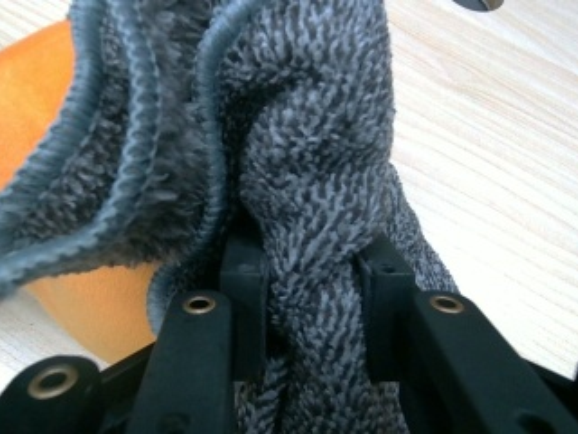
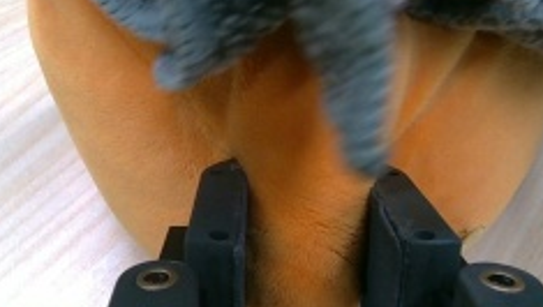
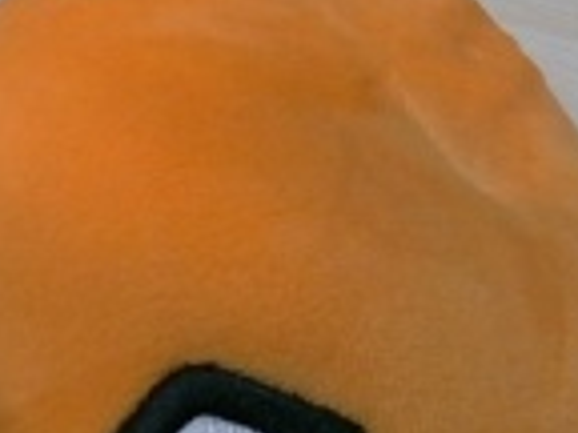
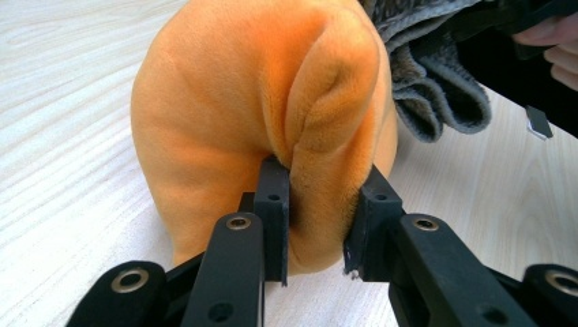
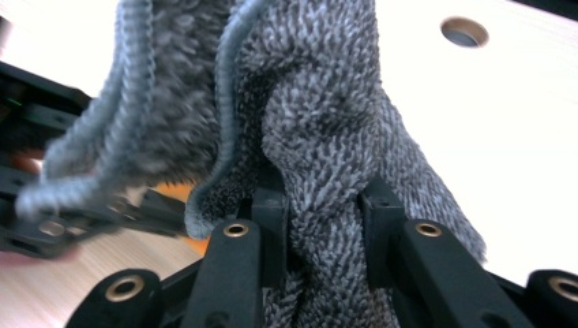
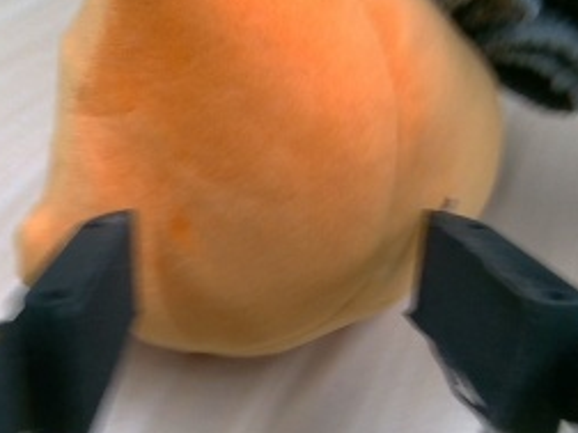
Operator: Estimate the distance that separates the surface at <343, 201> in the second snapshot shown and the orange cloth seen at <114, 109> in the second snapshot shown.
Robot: 0.054 m
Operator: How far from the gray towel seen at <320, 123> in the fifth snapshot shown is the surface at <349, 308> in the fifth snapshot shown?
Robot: 0.047 m
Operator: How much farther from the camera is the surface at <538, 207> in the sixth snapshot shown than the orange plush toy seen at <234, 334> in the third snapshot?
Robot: 0.136 m
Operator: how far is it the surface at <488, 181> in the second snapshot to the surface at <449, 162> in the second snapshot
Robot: 0.017 m
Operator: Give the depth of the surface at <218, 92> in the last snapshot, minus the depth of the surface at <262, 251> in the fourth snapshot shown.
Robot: 0.021 m
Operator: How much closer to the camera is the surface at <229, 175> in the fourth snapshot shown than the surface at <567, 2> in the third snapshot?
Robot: 0.135 m
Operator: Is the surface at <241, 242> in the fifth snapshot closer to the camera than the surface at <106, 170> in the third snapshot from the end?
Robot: yes
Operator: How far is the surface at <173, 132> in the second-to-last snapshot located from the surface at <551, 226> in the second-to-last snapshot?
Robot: 0.266 m
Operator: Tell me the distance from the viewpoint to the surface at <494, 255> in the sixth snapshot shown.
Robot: 0.084 m
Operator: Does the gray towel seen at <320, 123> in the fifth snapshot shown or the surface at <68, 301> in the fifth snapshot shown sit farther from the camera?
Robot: the surface at <68, 301> in the fifth snapshot shown
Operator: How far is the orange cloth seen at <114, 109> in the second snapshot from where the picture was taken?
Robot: 0.108 m
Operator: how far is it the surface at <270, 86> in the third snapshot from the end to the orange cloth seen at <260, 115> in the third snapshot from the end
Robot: 0.010 m
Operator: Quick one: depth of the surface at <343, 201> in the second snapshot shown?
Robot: 0.087 m
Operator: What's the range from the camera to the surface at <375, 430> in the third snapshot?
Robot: 0.083 m
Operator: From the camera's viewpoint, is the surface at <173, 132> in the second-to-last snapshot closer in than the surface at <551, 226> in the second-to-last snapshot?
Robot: yes
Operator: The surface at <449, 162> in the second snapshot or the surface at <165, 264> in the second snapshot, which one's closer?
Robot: the surface at <165, 264> in the second snapshot
